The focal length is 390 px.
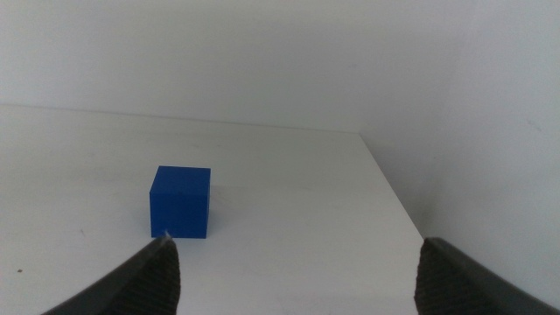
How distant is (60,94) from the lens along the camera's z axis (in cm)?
62.5

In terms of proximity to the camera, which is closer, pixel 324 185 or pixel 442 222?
pixel 324 185

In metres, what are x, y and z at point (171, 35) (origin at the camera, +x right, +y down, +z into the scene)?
(-0.153, -0.184, 0.588)

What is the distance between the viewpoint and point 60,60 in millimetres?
601

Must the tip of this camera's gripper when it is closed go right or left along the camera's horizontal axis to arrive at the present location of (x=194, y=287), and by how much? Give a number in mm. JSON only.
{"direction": "left", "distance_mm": 73}

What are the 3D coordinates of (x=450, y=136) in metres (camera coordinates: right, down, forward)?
(0.280, -0.037, 0.631)

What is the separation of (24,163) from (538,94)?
60.6cm

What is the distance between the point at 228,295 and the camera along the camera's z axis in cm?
32.4

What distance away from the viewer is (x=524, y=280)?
453 millimetres

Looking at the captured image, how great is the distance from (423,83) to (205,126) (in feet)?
1.168

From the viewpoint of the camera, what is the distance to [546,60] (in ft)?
1.468

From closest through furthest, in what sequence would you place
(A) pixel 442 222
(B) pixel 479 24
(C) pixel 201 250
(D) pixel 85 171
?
(C) pixel 201 250
(D) pixel 85 171
(B) pixel 479 24
(A) pixel 442 222

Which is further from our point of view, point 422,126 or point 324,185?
point 422,126

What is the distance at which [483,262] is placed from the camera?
0.529 m

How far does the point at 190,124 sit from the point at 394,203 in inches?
13.33

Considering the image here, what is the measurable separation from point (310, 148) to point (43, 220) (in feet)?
1.204

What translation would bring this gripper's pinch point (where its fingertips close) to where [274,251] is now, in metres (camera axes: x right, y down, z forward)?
(-0.007, 0.057, 0.262)

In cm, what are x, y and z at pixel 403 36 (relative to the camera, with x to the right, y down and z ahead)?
(19.6, -18.7, 60.1)

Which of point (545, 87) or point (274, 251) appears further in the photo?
point (545, 87)

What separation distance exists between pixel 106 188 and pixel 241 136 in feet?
0.775

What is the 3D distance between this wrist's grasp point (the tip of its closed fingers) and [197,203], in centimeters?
26.0

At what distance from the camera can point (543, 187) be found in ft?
1.438

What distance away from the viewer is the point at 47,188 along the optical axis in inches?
16.90

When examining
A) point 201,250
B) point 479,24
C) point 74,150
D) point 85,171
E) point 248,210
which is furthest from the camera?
point 479,24

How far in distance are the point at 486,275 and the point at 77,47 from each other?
2.090 ft

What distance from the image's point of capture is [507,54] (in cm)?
51.2

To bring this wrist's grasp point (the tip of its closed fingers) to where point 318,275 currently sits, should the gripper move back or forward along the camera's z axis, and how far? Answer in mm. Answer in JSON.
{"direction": "forward", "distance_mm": 240}
